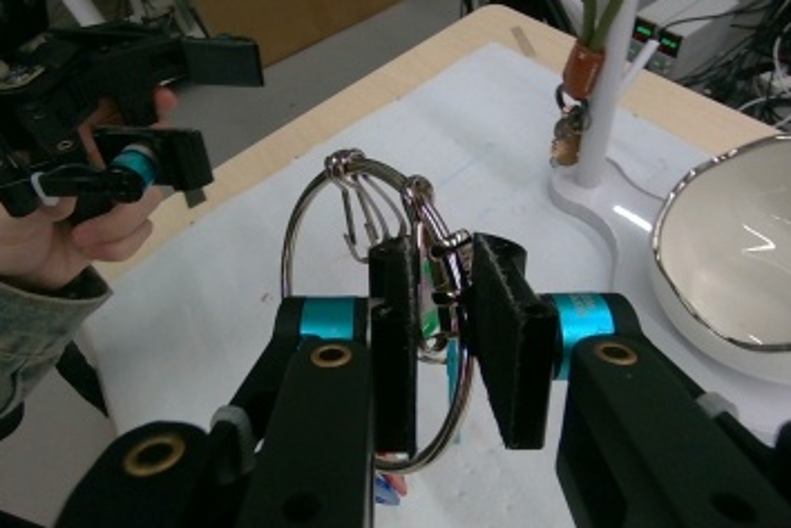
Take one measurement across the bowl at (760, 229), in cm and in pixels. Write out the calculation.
True size ≈ 13.1 cm
Opposite edges: (758, 142), (758, 376)
Size in the image = 376 − 142 = 234 px
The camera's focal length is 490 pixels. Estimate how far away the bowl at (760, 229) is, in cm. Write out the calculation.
Depth = focal length × true size ÷ size in the image = 490 × 13.1 ÷ 234 = 27.4 cm
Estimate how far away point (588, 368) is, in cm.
6.6
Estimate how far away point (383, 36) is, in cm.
171.5
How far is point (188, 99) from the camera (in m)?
1.735
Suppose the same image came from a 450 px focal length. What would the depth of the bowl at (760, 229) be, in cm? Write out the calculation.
Depth = focal length × true size ÷ size in the image = 450 × 13.1 ÷ 234 = 25.2 cm
